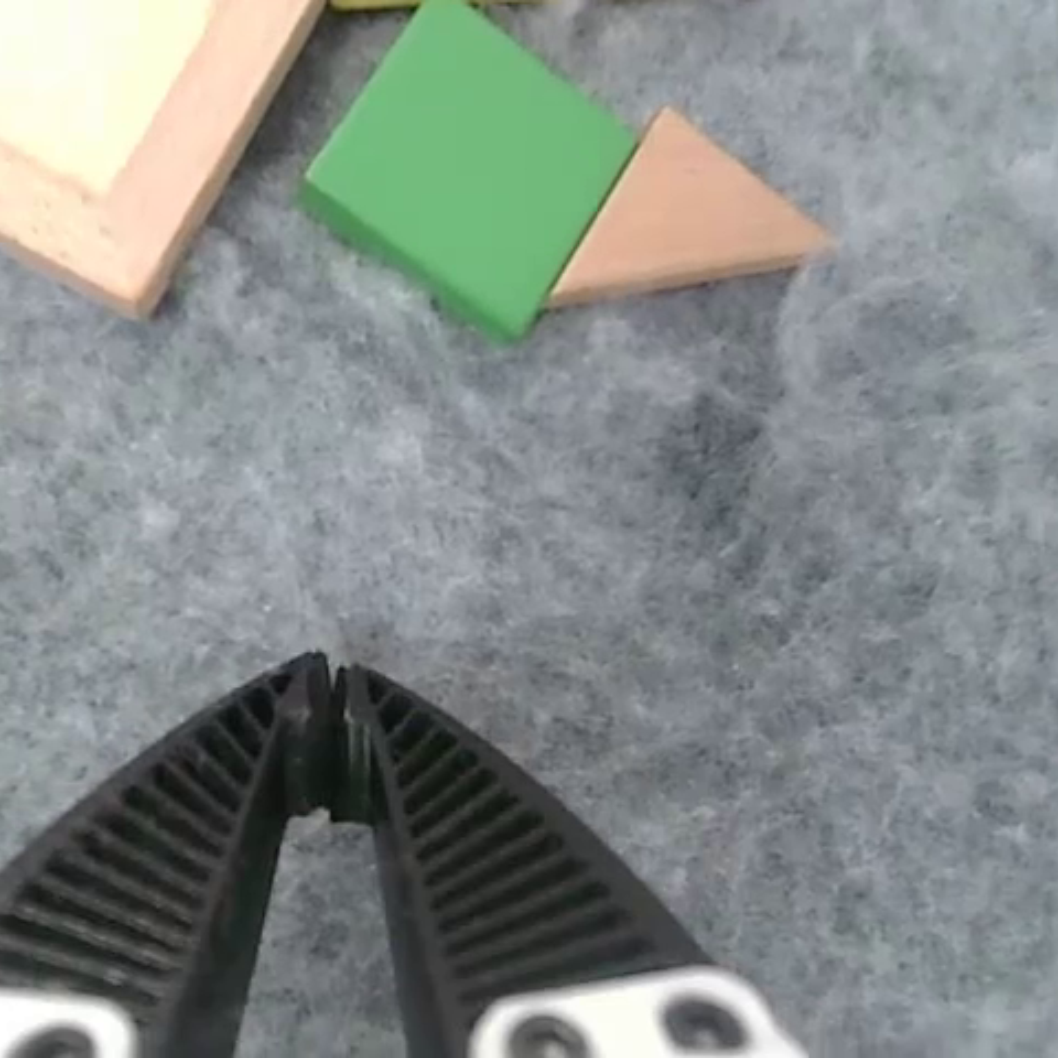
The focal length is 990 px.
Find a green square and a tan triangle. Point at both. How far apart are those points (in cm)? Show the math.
Green square: pixel (470, 166), depth ≈ 13.4 cm
Tan triangle: pixel (686, 219), depth ≈ 14.0 cm
Difference in the image plane ≈ 3.1 cm
Depth difference = 14.0 - 13.4 = 0.6 cm
Straight-line distance = √(difference in the image plane² + depth difference²) = √(3.1² + 0.6²) = 3.2 cm
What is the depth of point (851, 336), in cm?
15.2
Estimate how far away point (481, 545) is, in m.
0.140
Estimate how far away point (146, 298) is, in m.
0.127
